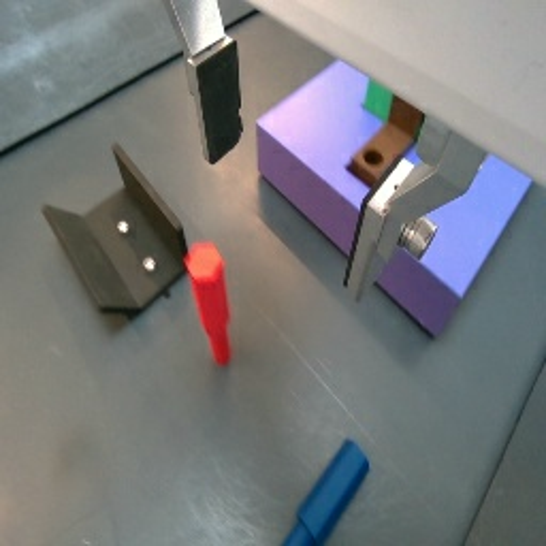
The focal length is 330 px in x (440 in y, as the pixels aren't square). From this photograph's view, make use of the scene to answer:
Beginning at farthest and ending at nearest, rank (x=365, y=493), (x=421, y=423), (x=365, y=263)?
(x=421, y=423) > (x=365, y=493) > (x=365, y=263)

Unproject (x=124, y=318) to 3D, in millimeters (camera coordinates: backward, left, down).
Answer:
(-306, 131, 32)

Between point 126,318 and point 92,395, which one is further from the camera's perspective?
point 126,318

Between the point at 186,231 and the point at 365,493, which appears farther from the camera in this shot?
the point at 186,231

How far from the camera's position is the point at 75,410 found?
268 mm

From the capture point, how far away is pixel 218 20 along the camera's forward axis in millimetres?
146

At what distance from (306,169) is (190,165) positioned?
15.3 centimetres

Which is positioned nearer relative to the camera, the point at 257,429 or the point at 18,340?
the point at 257,429

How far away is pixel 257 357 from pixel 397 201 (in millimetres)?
207

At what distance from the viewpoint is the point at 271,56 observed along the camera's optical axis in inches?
20.33

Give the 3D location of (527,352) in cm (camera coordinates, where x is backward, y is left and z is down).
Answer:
(-29.1, -23.1, 5.3)

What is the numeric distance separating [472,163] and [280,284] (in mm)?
246

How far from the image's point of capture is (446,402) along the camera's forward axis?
27.1cm

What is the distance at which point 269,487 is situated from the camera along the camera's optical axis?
243mm

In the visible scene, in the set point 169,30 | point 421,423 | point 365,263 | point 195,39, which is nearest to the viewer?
point 365,263

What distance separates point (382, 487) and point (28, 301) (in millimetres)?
335

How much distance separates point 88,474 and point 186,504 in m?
0.077

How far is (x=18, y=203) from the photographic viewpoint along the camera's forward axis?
0.373 meters

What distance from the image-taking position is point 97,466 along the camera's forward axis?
0.249 meters

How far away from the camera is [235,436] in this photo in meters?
0.259

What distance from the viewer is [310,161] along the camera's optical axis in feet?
1.061

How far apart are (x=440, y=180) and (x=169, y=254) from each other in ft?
0.922

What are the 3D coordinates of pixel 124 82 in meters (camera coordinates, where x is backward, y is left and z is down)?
(-0.472, 0.204, -0.205)
